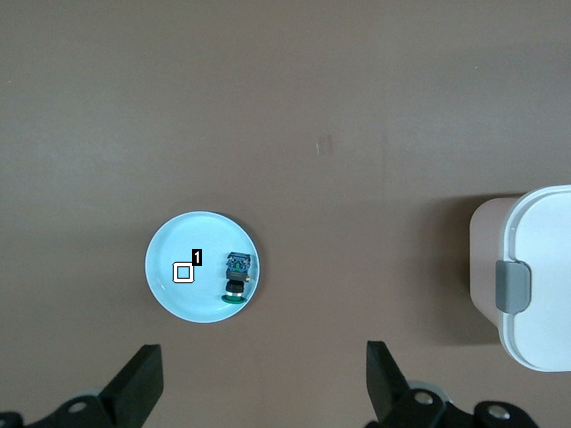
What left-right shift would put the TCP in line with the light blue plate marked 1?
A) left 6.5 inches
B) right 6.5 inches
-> A
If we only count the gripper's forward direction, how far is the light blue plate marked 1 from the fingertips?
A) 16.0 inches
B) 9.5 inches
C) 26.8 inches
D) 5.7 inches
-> A
